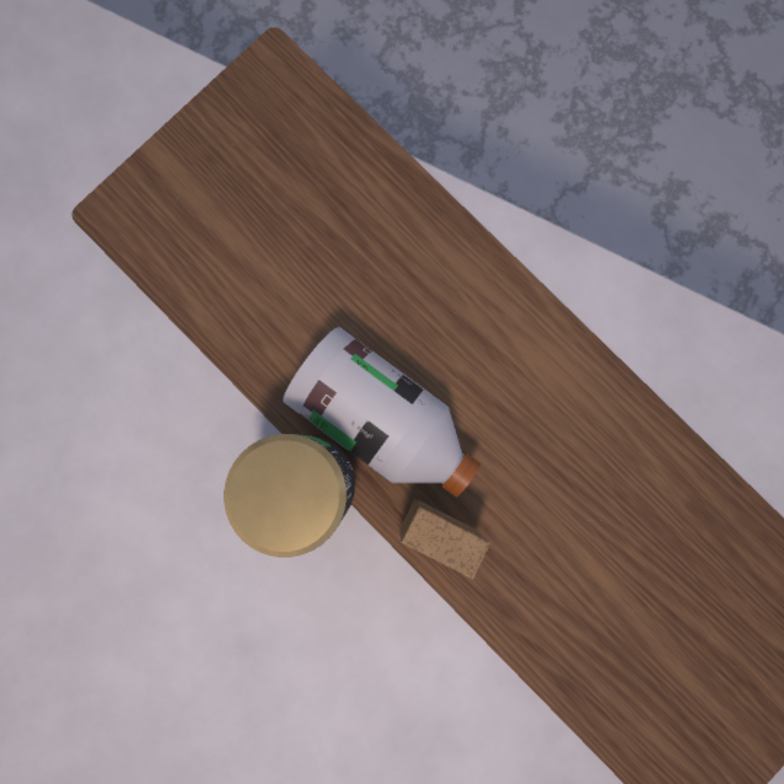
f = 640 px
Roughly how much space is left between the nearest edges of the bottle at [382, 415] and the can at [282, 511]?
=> Approx. 0.4cm
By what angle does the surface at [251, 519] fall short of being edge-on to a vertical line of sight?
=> Approx. 90 deg
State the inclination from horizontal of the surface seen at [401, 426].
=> Approx. 3 deg
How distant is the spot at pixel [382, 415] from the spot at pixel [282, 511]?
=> Approx. 9.3cm
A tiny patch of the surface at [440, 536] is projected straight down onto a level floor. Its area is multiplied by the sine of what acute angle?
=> Approx. 90 deg
